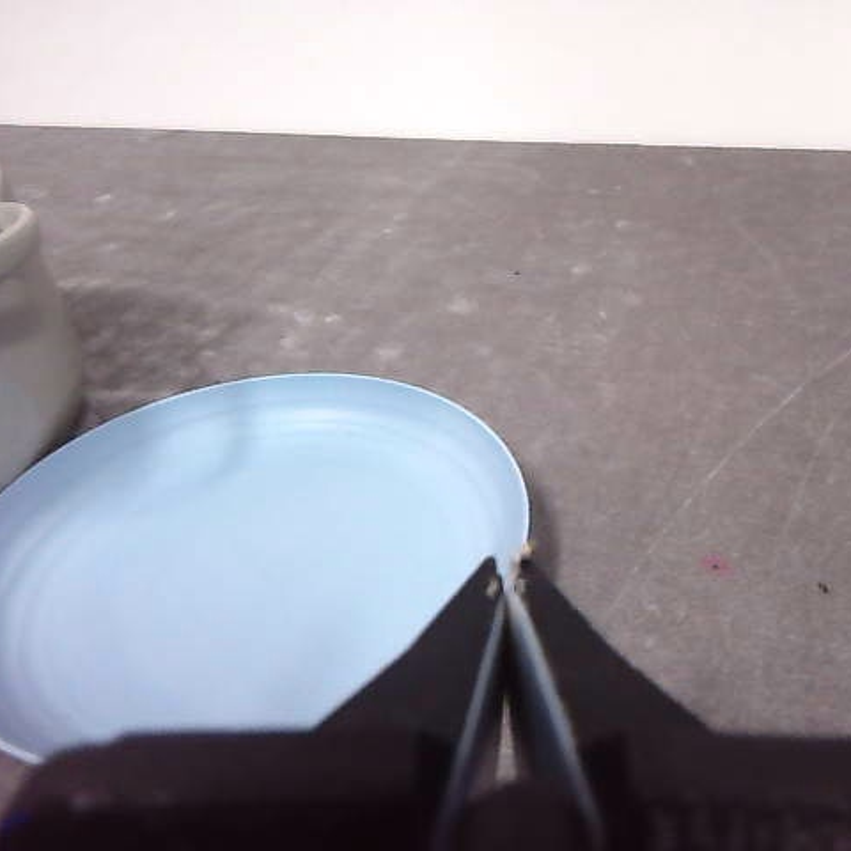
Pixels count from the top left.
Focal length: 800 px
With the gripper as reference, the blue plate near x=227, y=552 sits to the left.
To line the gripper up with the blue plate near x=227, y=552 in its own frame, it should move 10.7 cm left and 8.5 cm down.
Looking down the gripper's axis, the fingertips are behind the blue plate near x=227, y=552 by 15.3 cm.
